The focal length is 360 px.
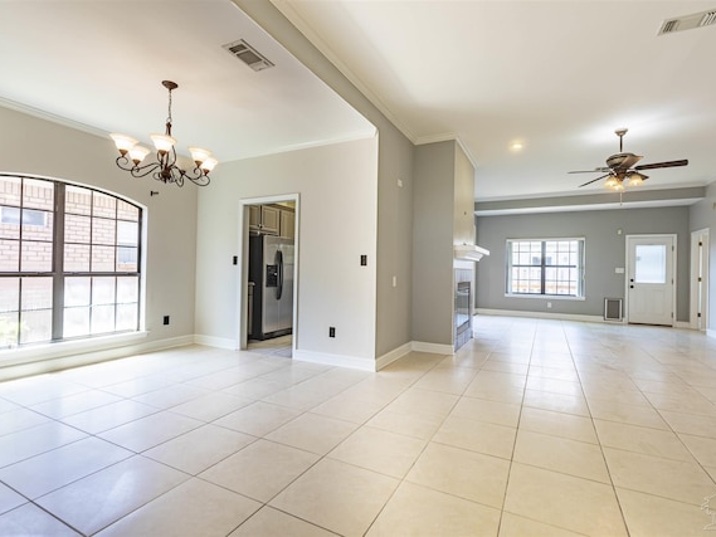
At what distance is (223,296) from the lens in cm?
527

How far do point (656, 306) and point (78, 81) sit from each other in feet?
34.7

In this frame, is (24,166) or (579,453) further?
(24,166)

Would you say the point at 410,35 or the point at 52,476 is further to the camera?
the point at 410,35

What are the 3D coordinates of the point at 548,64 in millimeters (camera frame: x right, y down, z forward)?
(1710, -1833, 3146)

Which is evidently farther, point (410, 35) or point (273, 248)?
point (273, 248)

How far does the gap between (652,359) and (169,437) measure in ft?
18.8

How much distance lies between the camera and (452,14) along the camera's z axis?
257 centimetres

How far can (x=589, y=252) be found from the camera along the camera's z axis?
839 centimetres

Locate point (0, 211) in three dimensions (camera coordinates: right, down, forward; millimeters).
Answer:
(-3691, -586, 3793)

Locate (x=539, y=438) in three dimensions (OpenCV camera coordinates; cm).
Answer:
(127, 118, 244)

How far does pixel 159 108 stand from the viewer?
3.79m

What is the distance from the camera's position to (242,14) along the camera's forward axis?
7.54ft

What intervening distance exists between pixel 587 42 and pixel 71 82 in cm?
447

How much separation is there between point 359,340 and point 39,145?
407cm

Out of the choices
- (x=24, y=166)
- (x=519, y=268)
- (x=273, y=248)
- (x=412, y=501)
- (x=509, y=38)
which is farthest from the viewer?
(x=519, y=268)

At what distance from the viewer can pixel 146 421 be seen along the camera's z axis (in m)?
2.71

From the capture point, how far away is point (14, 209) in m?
3.88

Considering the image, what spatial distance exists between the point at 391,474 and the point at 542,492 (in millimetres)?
799

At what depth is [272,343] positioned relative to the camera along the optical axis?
5571 millimetres

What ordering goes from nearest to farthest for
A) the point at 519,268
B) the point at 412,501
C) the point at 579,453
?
the point at 412,501, the point at 579,453, the point at 519,268

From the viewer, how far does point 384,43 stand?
9.59ft

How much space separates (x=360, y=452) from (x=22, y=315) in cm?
406
